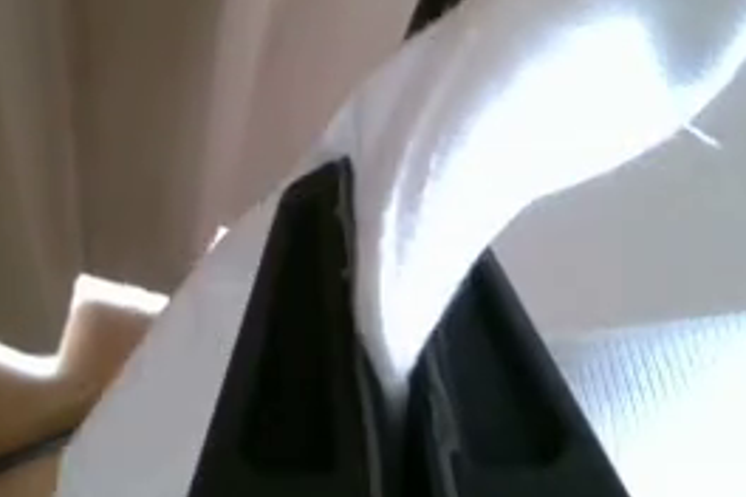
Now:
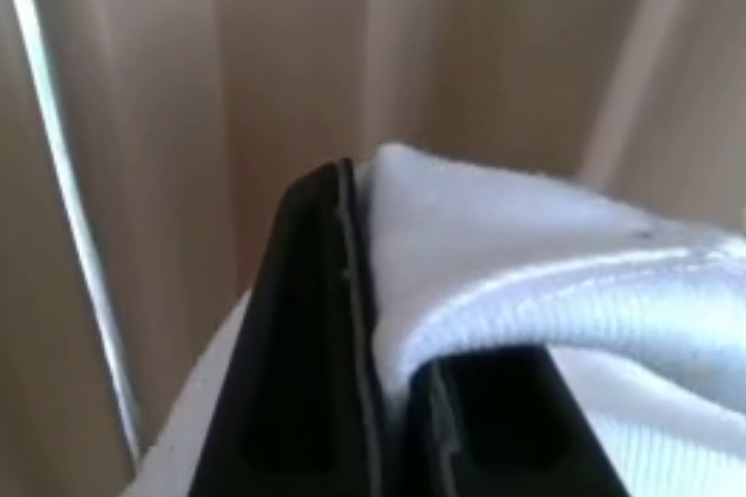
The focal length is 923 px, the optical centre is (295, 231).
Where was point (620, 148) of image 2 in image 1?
out of view
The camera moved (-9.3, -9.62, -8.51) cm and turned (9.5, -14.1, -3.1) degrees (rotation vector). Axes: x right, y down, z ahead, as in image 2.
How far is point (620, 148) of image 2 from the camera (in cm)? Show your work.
Same point in image 1: out of view, so can't triangulate
Estimated depth ≈ 72.2 cm
